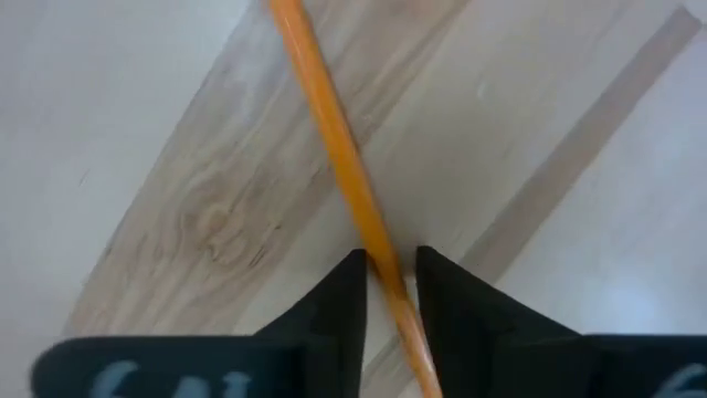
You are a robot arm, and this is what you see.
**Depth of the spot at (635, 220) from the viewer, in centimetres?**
The spot at (635, 220) sits about 9.6 cm away.

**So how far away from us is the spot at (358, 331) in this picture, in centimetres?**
The camera is 7.7 cm from the spot at (358, 331).

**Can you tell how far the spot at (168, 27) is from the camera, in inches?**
3.4 in or so.

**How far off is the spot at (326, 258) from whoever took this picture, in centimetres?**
I'd say 10.3 cm.

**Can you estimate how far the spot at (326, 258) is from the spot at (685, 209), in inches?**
Straight line: 3.9 in.

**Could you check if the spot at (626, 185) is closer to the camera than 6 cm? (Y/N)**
N

